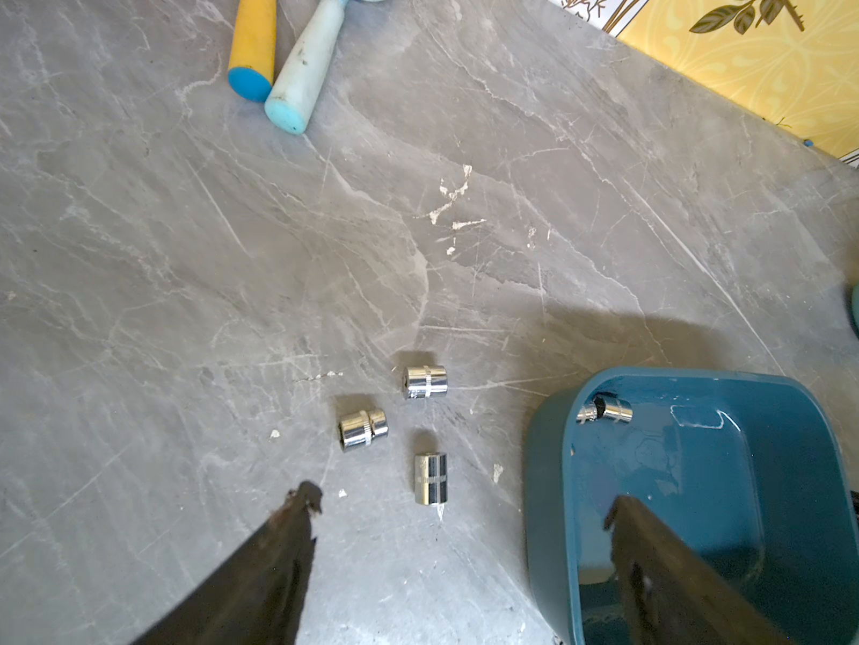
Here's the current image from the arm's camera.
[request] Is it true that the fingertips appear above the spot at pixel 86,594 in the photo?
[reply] Yes
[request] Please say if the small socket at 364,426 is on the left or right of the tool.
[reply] Left
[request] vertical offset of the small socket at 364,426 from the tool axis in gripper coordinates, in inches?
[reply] Down: 2.2 inches
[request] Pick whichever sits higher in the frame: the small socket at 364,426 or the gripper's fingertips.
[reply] The small socket at 364,426
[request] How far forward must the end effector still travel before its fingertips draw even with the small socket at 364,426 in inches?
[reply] 3.5 inches
